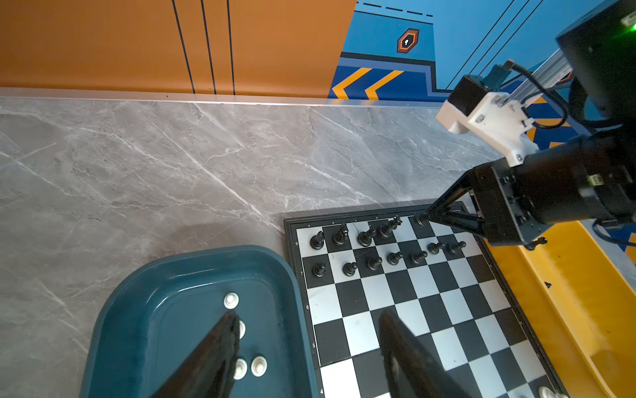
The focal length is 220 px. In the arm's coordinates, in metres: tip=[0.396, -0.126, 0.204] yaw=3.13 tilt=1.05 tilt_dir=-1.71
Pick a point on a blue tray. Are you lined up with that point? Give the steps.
Blue tray: pixel (162, 310)
Going straight down, the gripper lands at: (270, 339)
Offset right in the image ≈ -0.116 m
Offset up in the image ≈ 0.025 m
Image right, in the arm's axes = (cos(yaw), sin(yaw)) = (cos(3.13), sin(3.13)) = (-1.000, 0.012)
Image up, in the arm's axes = (-sin(yaw), cos(yaw)) = (-0.012, -1.000)
Move = offset right · image right + offset up · image up = -0.116 · (-1.000, 0.012) + 0.025 · (-0.012, -1.000) = (0.116, -0.026) m
Goal = tip + move = (0.396, -0.126) + (0.116, -0.026) = (0.512, -0.152) m
Length of the move = √(0.116² + (-0.026)²) = 0.119 m
Lined up (within 0.02 m)? 0.119 ≥ 0.02, so no
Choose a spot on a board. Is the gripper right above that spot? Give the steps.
Board: pixel (449, 296)
Going straight down, the gripper lands at: (270, 339)
Offset right in the image ≈ 0.232 m
Offset up in the image ≈ 0.045 m
Image right, in the arm's axes = (cos(yaw), sin(yaw)) = (cos(3.13), sin(3.13)) = (-1.000, 0.012)
Image up, in the arm's axes = (-sin(yaw), cos(yaw)) = (-0.012, -1.000)
Move = offset right · image right + offset up · image up = 0.232 · (-1.000, 0.012) + 0.045 · (-0.012, -1.000) = (-0.233, -0.042) m
Goal = tip + move = (0.396, -0.126) + (-0.233, -0.042) = (0.163, -0.168) m
Length of the move = √((-0.233)² + (-0.042)²) = 0.237 m
Lined up (within 0.02 m)? 0.237 ≥ 0.02, so no
